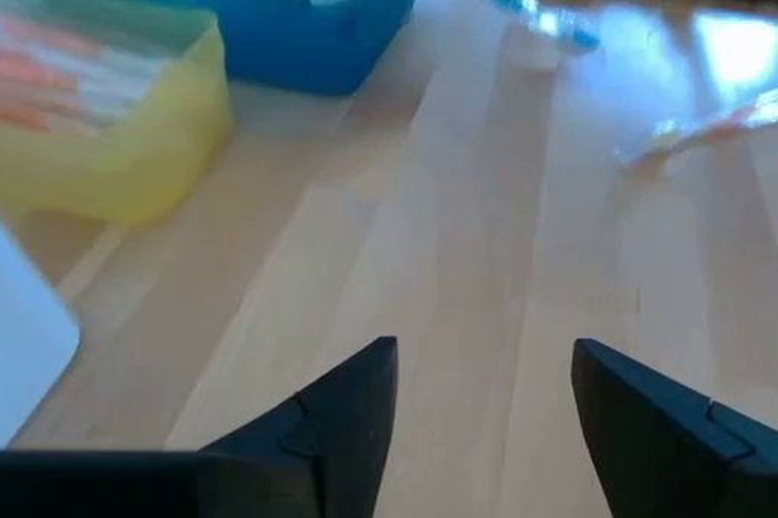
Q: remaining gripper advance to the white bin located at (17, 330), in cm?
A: That'd be 7cm.
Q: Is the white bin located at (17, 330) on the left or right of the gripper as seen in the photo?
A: Left, I think.
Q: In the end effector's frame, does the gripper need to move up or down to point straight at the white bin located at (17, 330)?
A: Move down.
